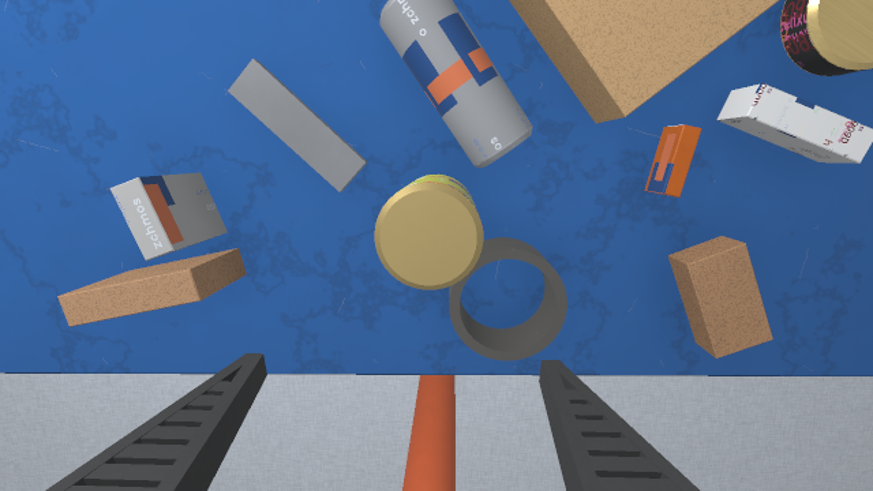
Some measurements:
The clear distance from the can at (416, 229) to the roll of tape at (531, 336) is 1.0 centimeters.
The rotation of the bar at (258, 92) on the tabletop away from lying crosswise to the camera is 43 deg.
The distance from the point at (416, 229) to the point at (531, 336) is 16.2 centimeters.
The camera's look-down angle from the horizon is 78 deg.
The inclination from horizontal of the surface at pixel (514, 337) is 90 deg.
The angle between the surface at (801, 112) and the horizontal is 0 deg.
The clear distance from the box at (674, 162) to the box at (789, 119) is 2.9 centimeters.
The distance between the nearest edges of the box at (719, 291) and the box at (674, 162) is 5.3 centimeters.
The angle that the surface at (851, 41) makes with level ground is 0 deg.
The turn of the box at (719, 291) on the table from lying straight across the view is 68 deg.
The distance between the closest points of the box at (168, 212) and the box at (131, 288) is 1.2 centimeters.
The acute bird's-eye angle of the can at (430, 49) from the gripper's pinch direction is 54 deg.
